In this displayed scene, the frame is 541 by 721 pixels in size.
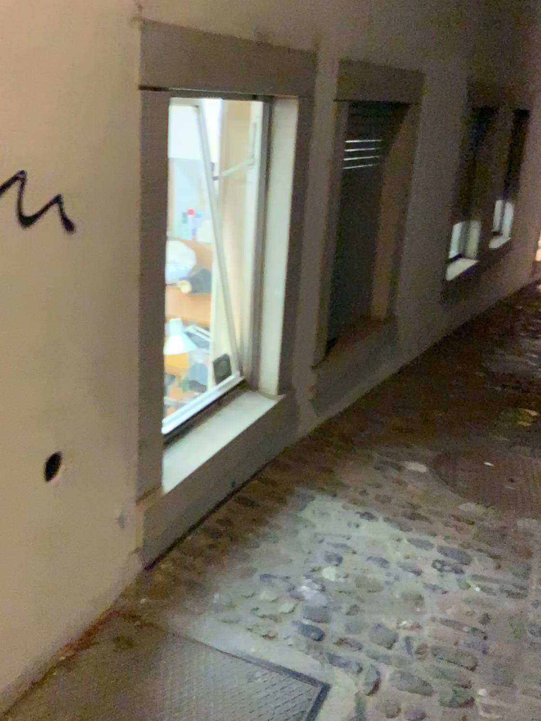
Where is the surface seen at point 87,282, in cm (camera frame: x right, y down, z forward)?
(-44, -19, 187)

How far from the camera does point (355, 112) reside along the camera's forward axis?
3.73m

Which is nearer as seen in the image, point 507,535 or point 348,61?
point 507,535

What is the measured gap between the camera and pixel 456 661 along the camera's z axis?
7.02 feet

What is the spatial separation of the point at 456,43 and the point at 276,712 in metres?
4.12

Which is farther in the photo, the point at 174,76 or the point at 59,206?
the point at 174,76

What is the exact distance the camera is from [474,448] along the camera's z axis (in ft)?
12.4

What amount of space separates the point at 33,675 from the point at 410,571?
1.26m

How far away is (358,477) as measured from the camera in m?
3.27

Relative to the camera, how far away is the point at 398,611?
2.35 m

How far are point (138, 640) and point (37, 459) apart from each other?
604mm

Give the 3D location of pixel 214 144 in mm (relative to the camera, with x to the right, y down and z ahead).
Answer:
(-213, -822, 2928)

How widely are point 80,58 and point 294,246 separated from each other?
1.61 meters

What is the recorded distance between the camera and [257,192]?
116 inches

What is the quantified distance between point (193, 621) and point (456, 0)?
3976mm

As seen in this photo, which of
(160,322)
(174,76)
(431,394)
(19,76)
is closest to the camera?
(19,76)

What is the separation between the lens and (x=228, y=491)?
2938mm

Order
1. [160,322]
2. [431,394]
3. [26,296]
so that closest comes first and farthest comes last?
[26,296]
[160,322]
[431,394]

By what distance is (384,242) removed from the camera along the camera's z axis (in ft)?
14.4

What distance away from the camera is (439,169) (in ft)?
15.6

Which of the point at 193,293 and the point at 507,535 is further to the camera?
the point at 193,293

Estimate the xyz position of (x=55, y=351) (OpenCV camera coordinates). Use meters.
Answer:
(-0.50, -0.02, 1.79)

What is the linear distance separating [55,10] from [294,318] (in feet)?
6.27
